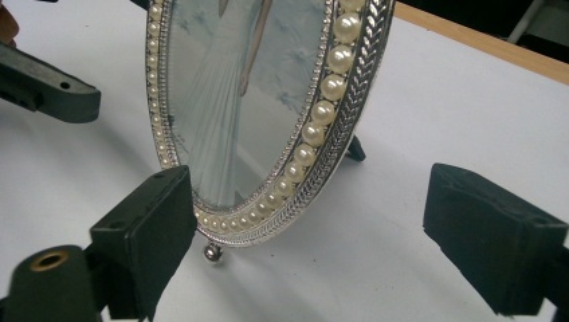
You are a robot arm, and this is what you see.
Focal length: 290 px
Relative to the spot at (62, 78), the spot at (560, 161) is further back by 10.3 cm.
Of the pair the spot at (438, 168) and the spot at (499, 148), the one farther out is the spot at (499, 148).
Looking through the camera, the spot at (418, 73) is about 28.4 cm away.
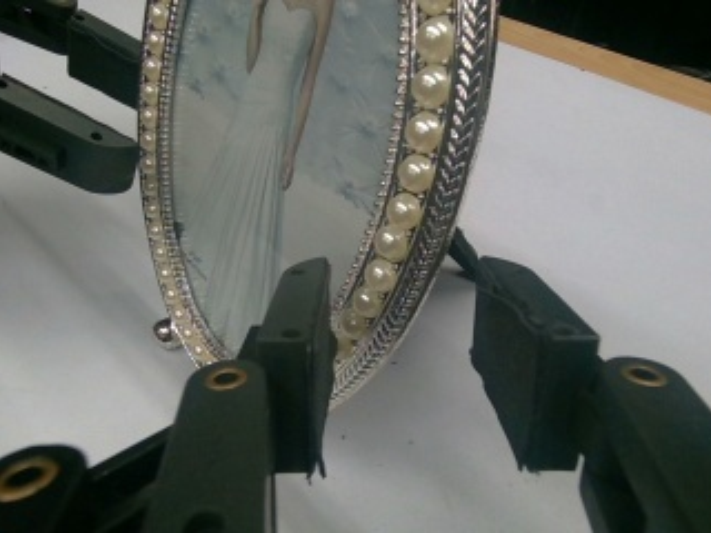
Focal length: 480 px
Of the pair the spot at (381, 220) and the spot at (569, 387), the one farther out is the spot at (381, 220).
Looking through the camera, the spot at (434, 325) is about 19.8 cm away.
